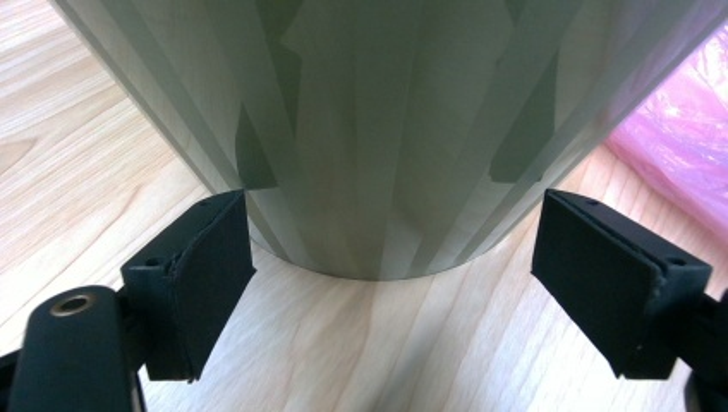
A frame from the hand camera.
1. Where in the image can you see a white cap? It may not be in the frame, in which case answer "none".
none
